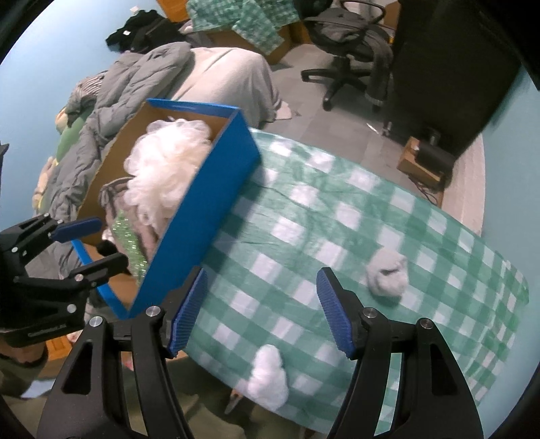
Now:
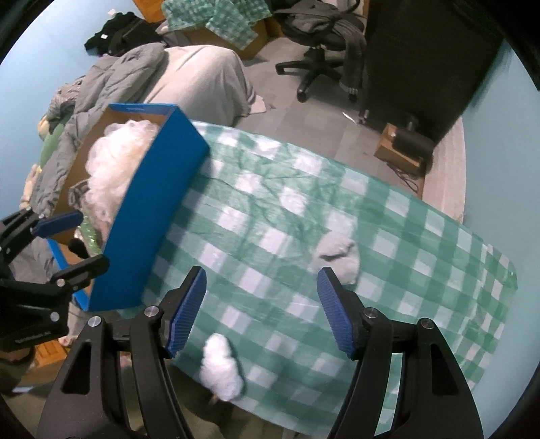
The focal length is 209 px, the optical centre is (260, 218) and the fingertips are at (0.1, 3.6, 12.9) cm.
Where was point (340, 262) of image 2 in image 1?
[395, 276]
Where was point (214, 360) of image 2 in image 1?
[264, 371]
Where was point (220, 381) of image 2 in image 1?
[269, 391]
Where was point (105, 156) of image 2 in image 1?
[155, 155]
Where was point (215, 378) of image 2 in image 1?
[264, 389]
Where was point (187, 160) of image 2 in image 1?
[239, 166]
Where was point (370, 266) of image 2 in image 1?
[413, 279]
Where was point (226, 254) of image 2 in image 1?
[282, 265]
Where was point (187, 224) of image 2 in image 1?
[238, 232]
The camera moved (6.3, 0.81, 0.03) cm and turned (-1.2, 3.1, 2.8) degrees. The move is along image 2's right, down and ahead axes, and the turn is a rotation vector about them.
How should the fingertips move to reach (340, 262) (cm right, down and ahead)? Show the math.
Match in image 1: (395, 276)
Lens distortion: too large to triangulate
Depth by eye ≈ 20.7 cm
Right of the camera ≈ 8.5 cm
Down from the camera ≈ 4.7 cm
From the fingertips = (right, down, depth) - fingertips = (8.5, 4.7, 20.7) - (0.1, 3.6, 12.9) = (8.4, 1.1, 7.8) cm
Between the fingers? no
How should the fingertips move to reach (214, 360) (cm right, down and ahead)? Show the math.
Match in image 1: (264, 371)
Lens distortion: too large to triangulate
Depth by eye ≈ 21.3 cm
Right of the camera ≈ -5.8 cm
Down from the camera ≈ 17.7 cm
From the fingertips = (right, down, depth) - fingertips = (-5.8, 17.7, 21.3) - (0.1, 3.6, 12.9) = (-5.9, 14.1, 8.4) cm
Between the fingers? no
